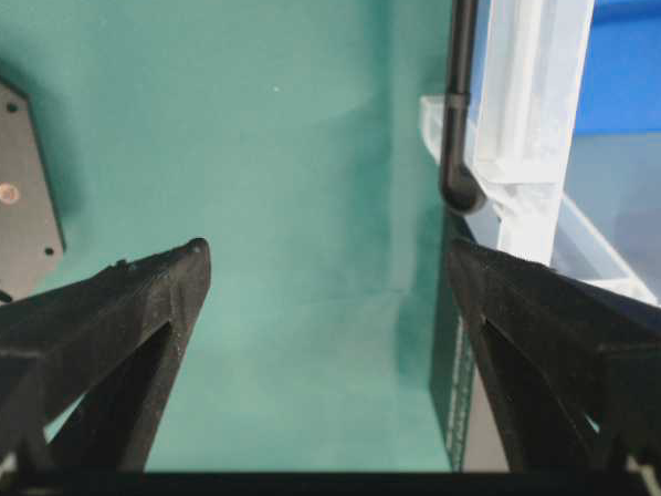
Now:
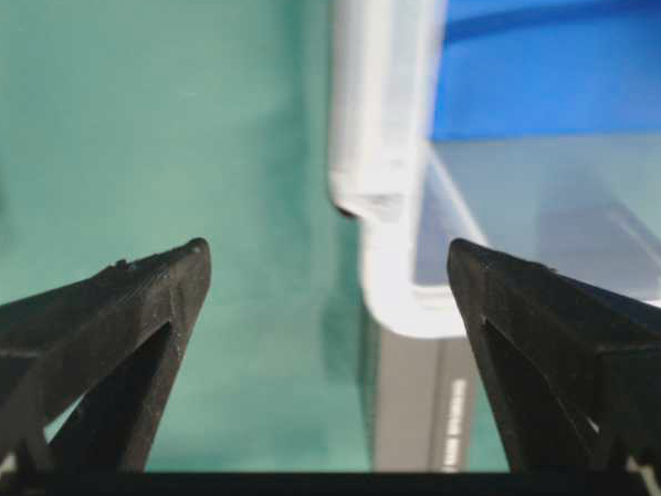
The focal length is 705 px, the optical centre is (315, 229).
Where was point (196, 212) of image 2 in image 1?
[277, 211]
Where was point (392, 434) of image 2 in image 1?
[482, 436]
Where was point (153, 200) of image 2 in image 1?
[235, 200]
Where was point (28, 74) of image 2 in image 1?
[117, 72]
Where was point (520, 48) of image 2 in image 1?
[614, 43]
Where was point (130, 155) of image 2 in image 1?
[215, 154]
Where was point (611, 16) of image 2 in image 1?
out of view
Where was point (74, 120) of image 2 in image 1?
[161, 118]
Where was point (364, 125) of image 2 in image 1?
[514, 112]
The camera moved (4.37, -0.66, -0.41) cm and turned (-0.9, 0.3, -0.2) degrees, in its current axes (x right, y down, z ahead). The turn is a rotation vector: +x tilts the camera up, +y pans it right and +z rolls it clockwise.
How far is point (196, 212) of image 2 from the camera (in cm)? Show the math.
In image 1: (277, 211)
Lens distortion: small
Corrected for the turn = (277, 211) rotated by (0.9, -0.3, 0.2) degrees = (273, 200)
Disparity in x = 273 - 196 = 77 px
Pixels from centre = 273 - 315 = -42 px
Depth = (focal length * move right - pixels from centre * move ahead) / disparity = (705 * 4.37 - (-42) * (-0.41)) / 77 = (3080.85 - 17.22) / 77 = 3063.63 / 77 = 39.8 cm
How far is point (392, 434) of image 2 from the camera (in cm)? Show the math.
In image 1: (482, 436)
Lens distortion: small
Corrected for the turn = (482, 436) rotated by (0.9, -0.3, 0.2) degrees = (477, 424)
Disparity in x = 477 - 392 = 85 px
Pixels from centre = 477 - 315 = 162 px
Depth = (focal length * move right - pixels from centre * move ahead) / disparity = (705 * 4.37 - 162 * (-0.41)) / 85 = (3080.85 - (-66.42)) / 85 = 3147.27 / 85 = 37.0 cm
